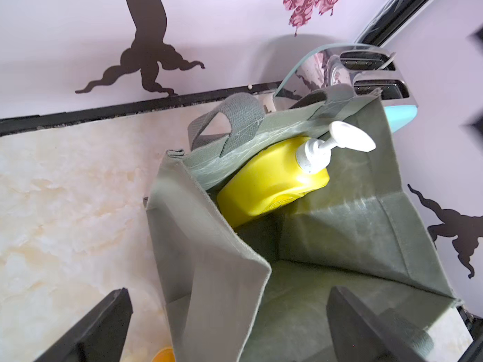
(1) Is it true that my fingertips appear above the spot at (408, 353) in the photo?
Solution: Yes
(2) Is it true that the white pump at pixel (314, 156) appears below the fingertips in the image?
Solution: No
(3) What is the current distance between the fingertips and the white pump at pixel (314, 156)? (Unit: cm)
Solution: Around 20.4 cm
